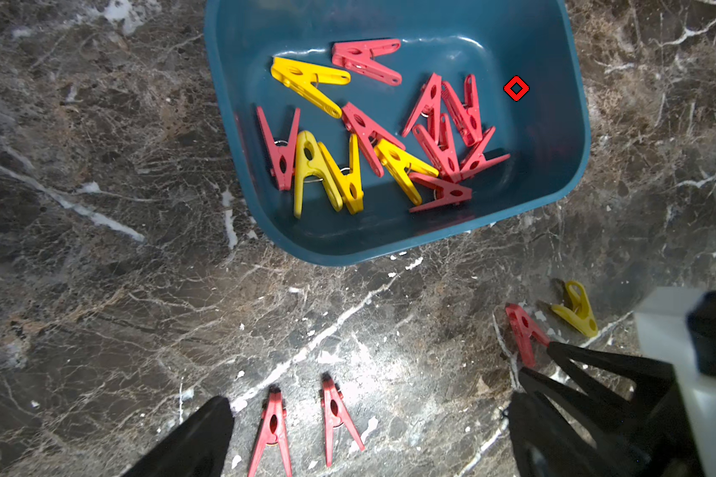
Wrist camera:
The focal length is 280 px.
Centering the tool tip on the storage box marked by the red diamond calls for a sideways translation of 13.0 cm to the right.
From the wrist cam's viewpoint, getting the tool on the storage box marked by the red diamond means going up.
